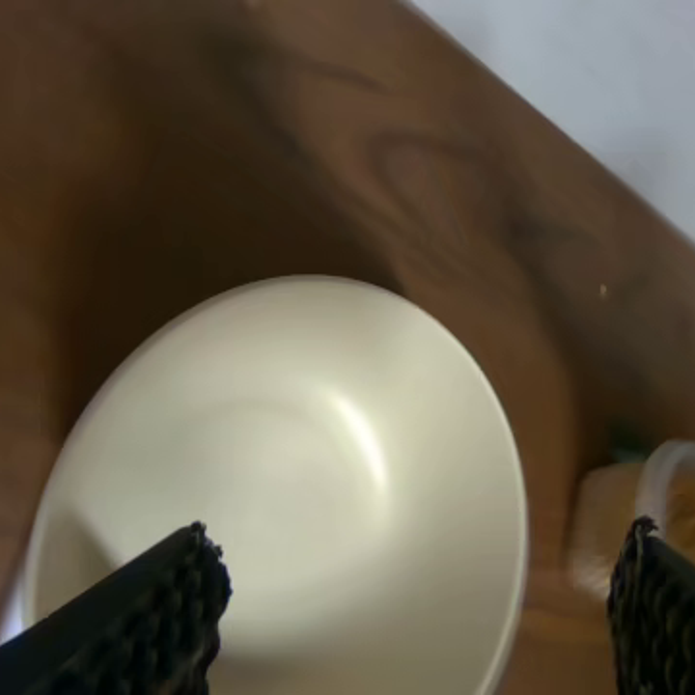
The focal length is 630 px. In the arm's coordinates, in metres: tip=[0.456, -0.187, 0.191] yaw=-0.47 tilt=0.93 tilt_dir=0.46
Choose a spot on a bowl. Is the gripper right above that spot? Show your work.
Bowl: at (296, 423)
Where the gripper would land: (133, 529)
Gap right in the picture ≈ 0.056 m
Gap up in the picture ≈ 0.040 m
Picture right, in the arm's axes = (cos(yaw), sin(yaw)) = (cos(-0.47), sin(-0.47)) = (0.892, -0.453)
Picture up, in the arm's axes = (-sin(yaw), cos(yaw)) = (0.453, 0.892)
Move = gap right × picture right + gap up × picture up = 0.056 × (0.892, -0.453) + 0.040 × (0.453, 0.892) = (0.068, 0.010) m
Goal = tip + move = (0.456, -0.187) + (0.068, 0.010) = (0.524, -0.177) m
Length of the move = √(0.068² + 0.010²) = 0.069 m
Lined up (within 0.02 m)? 0.069 ≥ 0.02, so no
